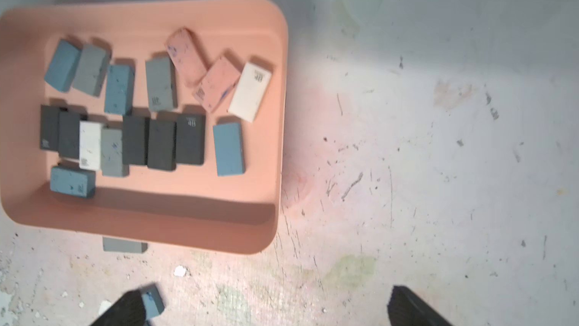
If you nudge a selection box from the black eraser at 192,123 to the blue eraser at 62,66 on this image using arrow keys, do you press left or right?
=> left
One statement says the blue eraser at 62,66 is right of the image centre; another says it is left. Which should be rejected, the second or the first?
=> the first
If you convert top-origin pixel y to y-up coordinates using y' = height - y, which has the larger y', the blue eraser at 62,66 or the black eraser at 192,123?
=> the blue eraser
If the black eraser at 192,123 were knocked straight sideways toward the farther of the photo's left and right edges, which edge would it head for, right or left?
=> right
